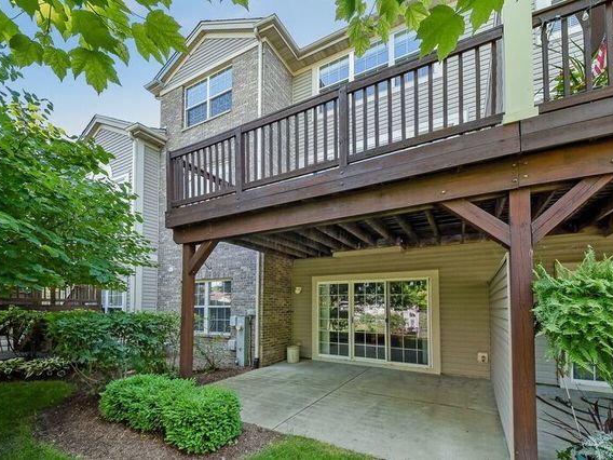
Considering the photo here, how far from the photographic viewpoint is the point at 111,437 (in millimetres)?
4167

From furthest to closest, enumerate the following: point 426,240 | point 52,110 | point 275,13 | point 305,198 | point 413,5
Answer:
point 275,13
point 426,240
point 52,110
point 305,198
point 413,5

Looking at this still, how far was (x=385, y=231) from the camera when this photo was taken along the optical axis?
6137 mm

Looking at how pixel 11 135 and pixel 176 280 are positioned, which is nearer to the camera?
pixel 11 135

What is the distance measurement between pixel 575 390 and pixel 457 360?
6.17 ft

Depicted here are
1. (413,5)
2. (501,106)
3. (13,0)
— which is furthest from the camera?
(501,106)

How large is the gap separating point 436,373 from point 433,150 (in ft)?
17.3

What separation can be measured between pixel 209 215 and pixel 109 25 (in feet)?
11.7

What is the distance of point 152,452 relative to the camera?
148 inches

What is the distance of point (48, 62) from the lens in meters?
1.72

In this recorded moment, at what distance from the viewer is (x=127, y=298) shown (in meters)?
10.1

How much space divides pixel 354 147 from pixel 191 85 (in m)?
8.07

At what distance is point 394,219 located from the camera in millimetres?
5695

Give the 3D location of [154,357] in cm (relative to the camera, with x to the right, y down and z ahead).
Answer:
(-264, 223, 608)

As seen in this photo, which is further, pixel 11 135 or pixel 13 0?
pixel 11 135

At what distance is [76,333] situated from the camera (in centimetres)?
516

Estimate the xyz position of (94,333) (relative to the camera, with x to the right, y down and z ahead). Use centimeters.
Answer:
(-317, 154, 524)

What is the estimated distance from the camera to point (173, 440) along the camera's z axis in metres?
3.77

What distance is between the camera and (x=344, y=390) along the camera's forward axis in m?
5.90

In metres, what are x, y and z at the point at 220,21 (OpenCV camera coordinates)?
(-2.30, -5.61, 9.34)

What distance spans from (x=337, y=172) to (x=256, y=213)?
1431 millimetres

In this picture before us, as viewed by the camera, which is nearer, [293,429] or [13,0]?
[13,0]

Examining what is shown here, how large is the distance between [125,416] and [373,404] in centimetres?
340
